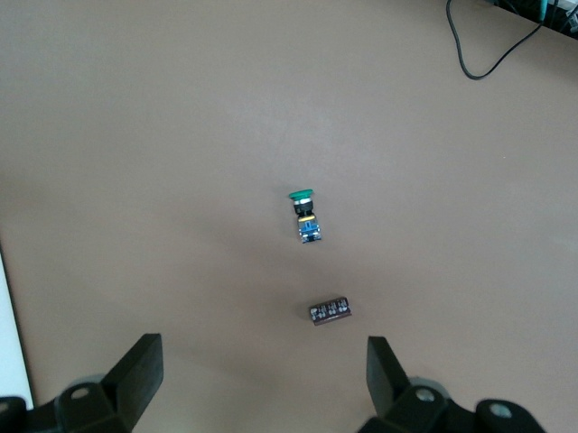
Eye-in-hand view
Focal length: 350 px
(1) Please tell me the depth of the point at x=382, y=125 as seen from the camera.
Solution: Its depth is about 54.0 centimeters.
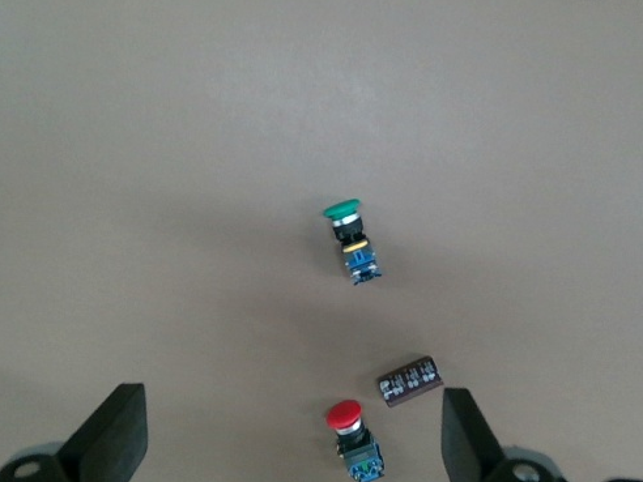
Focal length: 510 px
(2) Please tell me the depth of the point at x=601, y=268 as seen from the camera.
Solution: Its depth is about 51.6 centimeters.
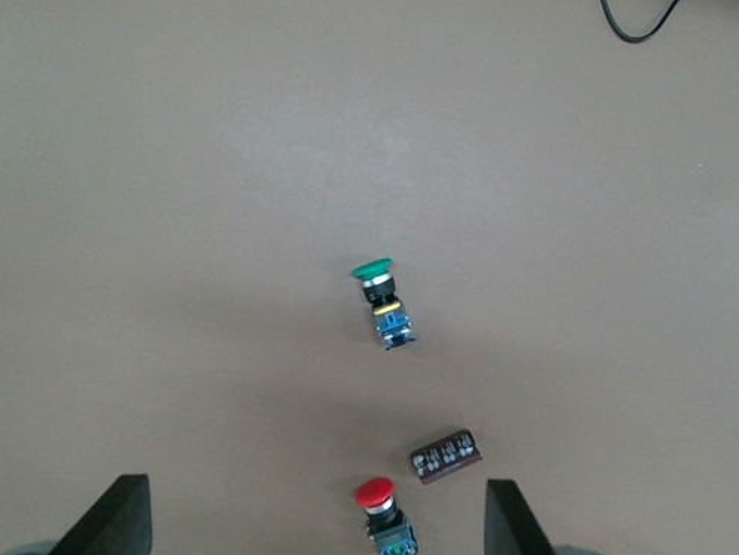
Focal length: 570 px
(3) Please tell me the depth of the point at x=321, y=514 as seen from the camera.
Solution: Its depth is about 56.0 centimeters.
